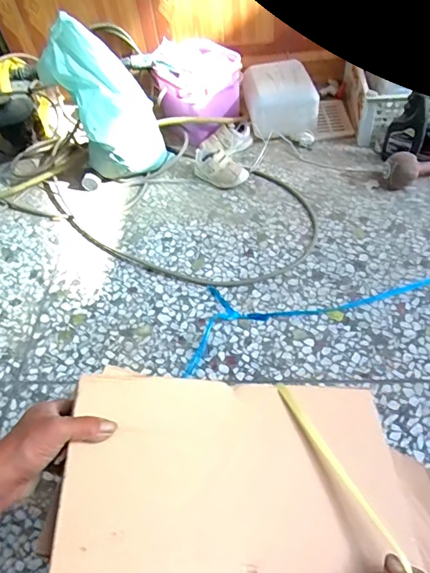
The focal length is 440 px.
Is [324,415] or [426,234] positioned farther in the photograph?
[426,234]

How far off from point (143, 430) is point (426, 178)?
94.9cm

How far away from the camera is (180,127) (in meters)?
1.214

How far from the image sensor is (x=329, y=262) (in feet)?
3.107

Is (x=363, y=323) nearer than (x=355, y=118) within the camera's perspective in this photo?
Yes

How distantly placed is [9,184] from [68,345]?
1.840 feet

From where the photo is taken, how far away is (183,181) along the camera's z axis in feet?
3.778

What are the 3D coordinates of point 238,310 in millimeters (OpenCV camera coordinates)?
(47, 50, 889)

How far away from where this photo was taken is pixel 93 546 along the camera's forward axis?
391mm

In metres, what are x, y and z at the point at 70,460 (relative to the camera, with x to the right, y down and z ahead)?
(-0.142, 0.172, 0.430)

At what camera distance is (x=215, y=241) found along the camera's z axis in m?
1.012

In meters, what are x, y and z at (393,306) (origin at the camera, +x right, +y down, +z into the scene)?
(0.354, 0.039, 0.866)

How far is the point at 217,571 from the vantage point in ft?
1.342

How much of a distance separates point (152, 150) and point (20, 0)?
58.4cm

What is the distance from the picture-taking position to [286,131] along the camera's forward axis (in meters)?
1.179

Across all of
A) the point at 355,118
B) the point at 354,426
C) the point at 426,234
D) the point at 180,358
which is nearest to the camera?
the point at 354,426

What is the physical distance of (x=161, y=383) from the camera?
0.495 metres

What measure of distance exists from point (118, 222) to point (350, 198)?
56.9 cm

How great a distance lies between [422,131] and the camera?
103.9cm

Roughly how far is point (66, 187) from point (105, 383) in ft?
2.744

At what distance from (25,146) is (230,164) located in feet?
2.022

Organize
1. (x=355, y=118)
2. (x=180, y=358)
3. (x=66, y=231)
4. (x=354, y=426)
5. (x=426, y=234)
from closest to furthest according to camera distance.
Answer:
(x=354, y=426) → (x=180, y=358) → (x=426, y=234) → (x=66, y=231) → (x=355, y=118)

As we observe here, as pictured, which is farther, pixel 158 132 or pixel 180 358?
pixel 158 132
